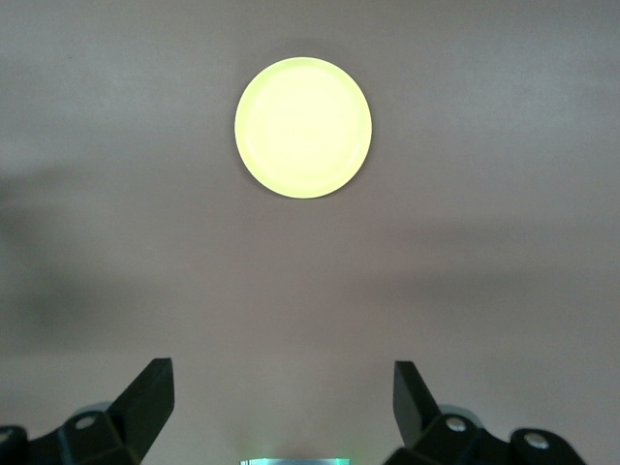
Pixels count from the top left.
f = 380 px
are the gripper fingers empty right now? yes, they're not holding anything
What depth does the camera see the spot at 325,314 at? Answer in a sentence. Relative to the camera, the spot at 325,314 sits at a depth of 0.581 m.
how far away is the yellow plate at 302,127 from the camera in this shot
Answer in a sentence. The range from the camera to the yellow plate at 302,127 is 0.514 m.
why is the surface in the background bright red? it's not red, it's grey
What distance separates the spot at 297,283 from the camera? Answer in a sentence. The distance between the lens and the spot at 297,283 is 0.569 m.
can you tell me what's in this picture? a round pale yellow-green disc, like a plate, sits on a plain grey surface, with two black gripper fingers at the bottom edge.
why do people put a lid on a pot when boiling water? it traps the heat so the water boils faster.
